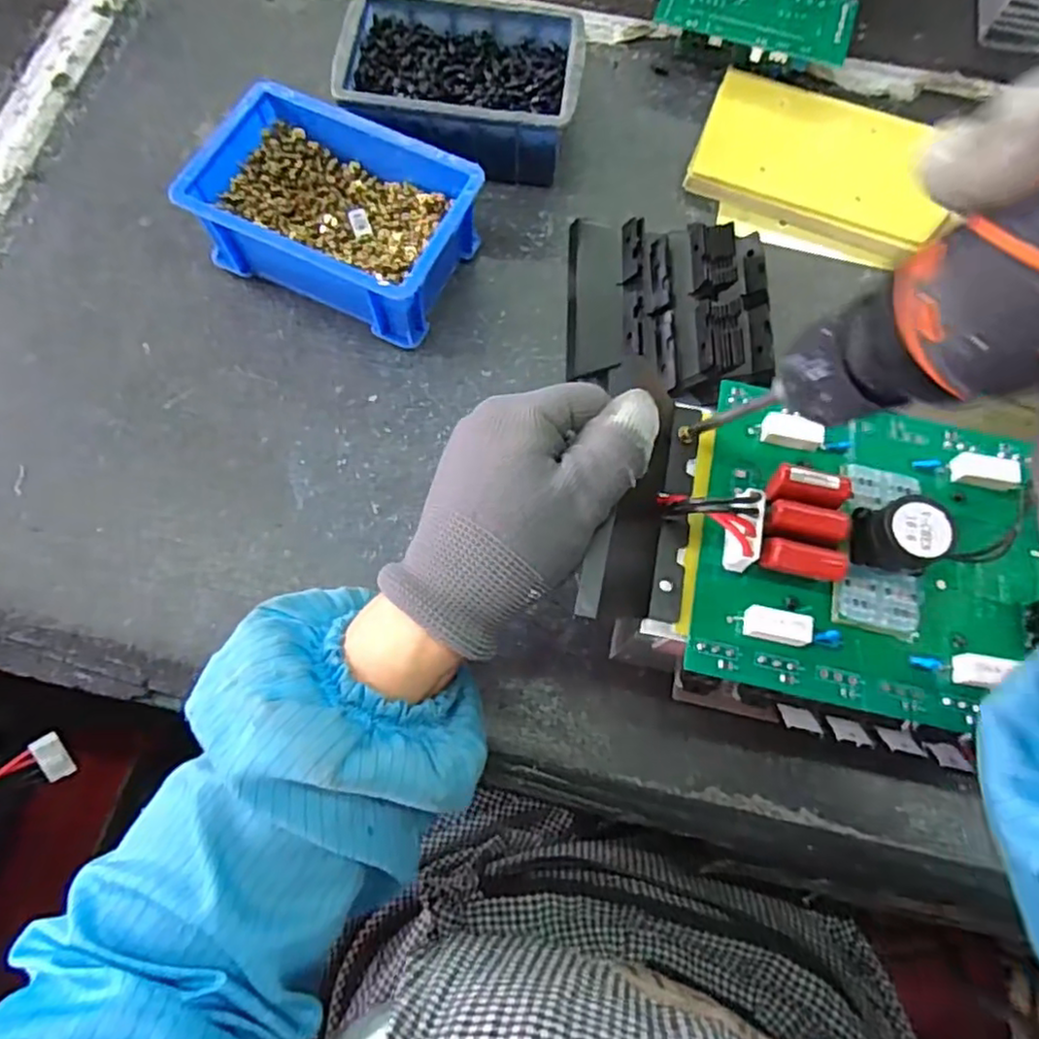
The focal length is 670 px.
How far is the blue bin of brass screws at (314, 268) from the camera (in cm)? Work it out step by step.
Edge pixels: (206, 141), (471, 259)
Real span ~ 17.0 cm
Apparent span = sqrt((471 - 206)**2 + (259 - 141)**2) = 290 px
Distance from the camera = focal length * real span / apparent span = 670 * 17.0 / 290 = 39.3 cm
